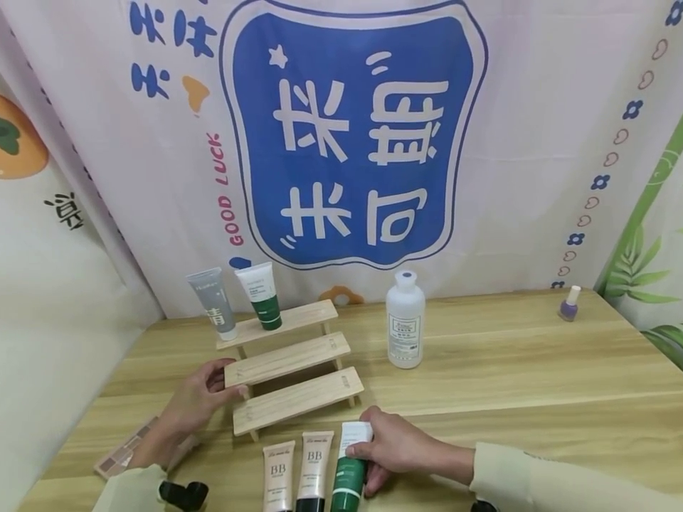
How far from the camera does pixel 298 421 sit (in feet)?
1.750

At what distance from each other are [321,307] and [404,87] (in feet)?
1.295

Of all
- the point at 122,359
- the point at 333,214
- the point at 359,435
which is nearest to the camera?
the point at 359,435

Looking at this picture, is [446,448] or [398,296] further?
[398,296]

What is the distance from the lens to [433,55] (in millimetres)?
464

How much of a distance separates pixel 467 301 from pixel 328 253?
0.337m

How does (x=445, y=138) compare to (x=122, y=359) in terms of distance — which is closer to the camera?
(x=445, y=138)

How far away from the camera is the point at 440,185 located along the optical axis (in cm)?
62.4

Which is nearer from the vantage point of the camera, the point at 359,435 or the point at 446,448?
the point at 446,448

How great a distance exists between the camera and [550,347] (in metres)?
0.616

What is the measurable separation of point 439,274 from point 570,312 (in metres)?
0.266

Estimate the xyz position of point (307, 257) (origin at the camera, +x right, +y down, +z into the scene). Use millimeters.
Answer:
(-66, 3, 688)

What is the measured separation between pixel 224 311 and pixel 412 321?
28.9 cm

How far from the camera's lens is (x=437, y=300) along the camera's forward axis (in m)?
0.776

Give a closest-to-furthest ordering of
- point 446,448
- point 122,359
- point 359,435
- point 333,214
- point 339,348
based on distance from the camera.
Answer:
point 446,448, point 359,435, point 339,348, point 333,214, point 122,359

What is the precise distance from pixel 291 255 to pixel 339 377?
271mm

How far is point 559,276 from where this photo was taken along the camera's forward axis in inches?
29.33

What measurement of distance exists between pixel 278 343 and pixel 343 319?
17.5cm

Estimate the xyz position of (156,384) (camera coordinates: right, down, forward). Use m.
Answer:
(-0.325, 0.252, 0.619)

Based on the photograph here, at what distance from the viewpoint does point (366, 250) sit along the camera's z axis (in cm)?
68.6

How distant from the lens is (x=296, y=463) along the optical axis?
1.577 ft

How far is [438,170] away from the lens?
60.4 centimetres

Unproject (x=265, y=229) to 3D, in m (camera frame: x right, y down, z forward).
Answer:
(-0.142, -0.054, 0.653)
